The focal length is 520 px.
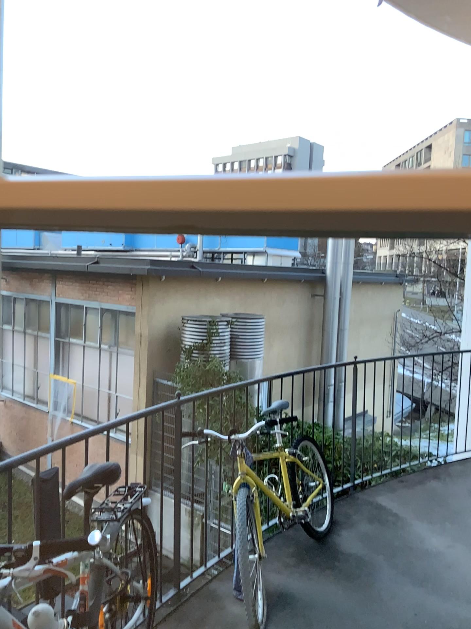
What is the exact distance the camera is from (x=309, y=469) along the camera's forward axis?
676mm

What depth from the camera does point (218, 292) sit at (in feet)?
5.20

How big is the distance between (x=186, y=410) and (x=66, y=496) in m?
0.60

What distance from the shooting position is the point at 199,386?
1569mm

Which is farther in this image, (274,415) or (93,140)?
(93,140)

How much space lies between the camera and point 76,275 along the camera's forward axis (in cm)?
93

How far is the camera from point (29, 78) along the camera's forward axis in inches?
30.4

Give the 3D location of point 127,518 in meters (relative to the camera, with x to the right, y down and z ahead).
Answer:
(-0.25, 0.49, 1.21)

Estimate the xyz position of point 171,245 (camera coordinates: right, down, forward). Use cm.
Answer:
(-16, -16, 137)

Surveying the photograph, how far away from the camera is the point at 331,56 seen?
2969 mm

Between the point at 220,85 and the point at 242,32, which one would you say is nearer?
the point at 220,85

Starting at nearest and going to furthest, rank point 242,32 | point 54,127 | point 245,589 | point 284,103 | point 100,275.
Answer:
point 54,127 < point 100,275 < point 242,32 < point 245,589 < point 284,103

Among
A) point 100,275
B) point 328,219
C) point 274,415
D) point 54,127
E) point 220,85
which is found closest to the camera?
point 328,219

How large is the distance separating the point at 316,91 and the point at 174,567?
237 cm

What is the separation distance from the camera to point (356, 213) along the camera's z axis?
0.27 meters

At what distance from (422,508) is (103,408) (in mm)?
613

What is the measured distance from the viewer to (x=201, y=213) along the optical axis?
300 mm

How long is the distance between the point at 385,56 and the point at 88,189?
4603mm

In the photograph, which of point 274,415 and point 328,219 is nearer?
point 328,219

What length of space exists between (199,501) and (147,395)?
55 centimetres

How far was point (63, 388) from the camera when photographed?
89 cm

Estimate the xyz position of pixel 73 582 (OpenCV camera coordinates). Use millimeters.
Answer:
(-294, 502, 955)

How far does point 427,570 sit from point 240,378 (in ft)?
3.91
